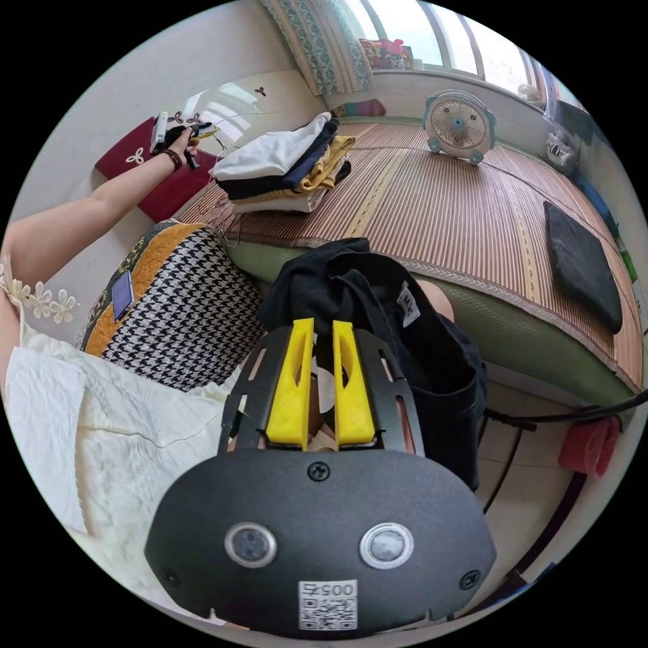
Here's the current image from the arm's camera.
[INFO] depth gap the spot at 241,266 vs the spot at 311,171: 21.3 cm
[INFO] camera range to the spot at 416,266: 40.2 cm
[INFO] distance from camera to the spot at 214,296: 61.9 cm
[INFO] the spot at 199,287 observed depth: 55.5 cm
[INFO] the spot at 272,267 camera distance: 59.2 cm
[INFO] depth of the spot at 207,266: 55.2 cm
